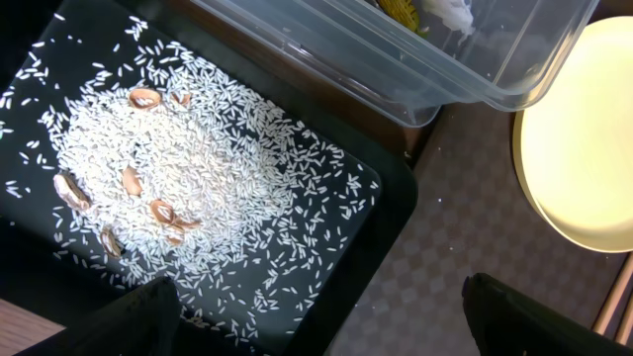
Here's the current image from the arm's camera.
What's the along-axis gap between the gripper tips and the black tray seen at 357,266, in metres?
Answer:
It's 0.112 m.
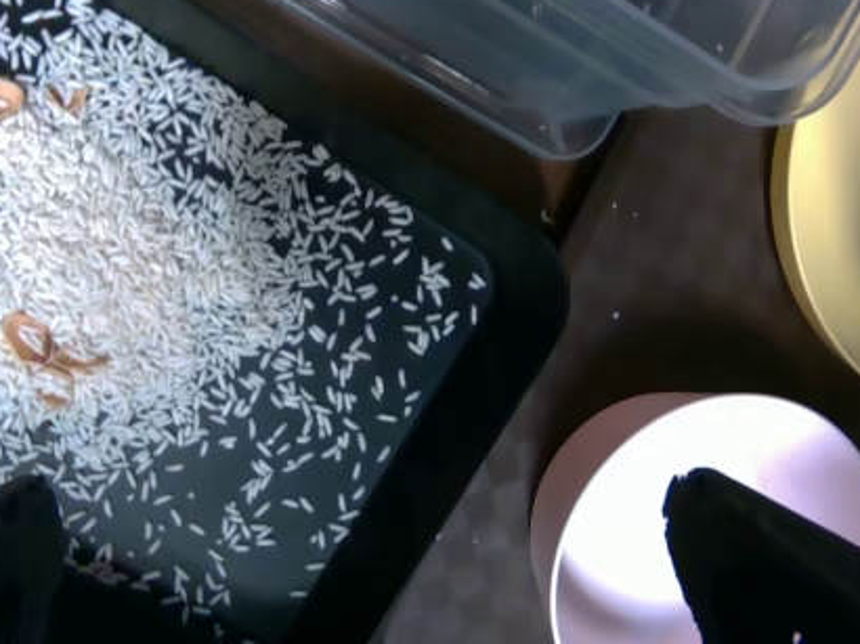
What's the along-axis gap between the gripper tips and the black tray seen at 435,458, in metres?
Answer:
It's 0.113 m.
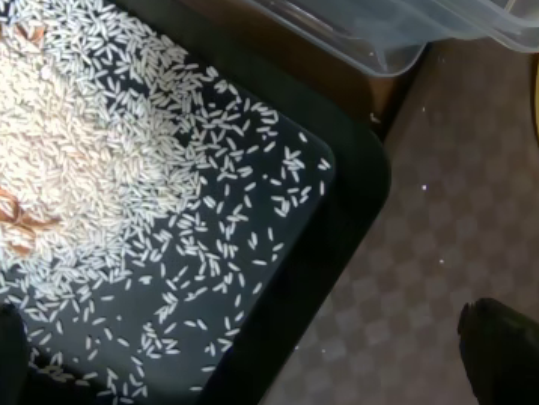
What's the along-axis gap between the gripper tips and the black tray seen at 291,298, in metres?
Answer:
It's 0.110 m.
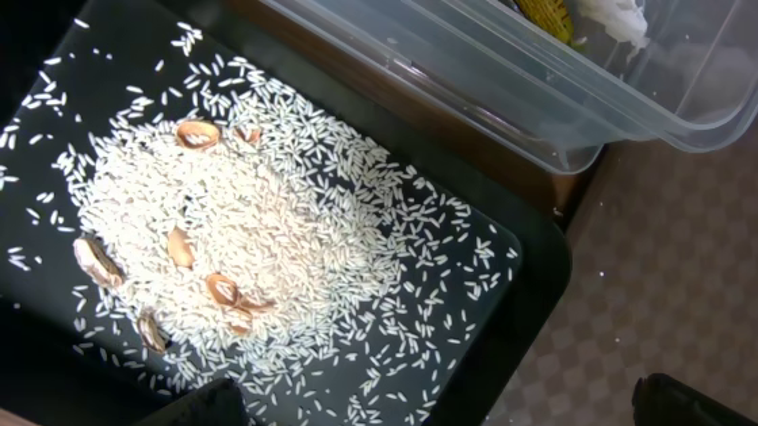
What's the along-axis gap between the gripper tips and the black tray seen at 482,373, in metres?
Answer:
It's 0.109 m.
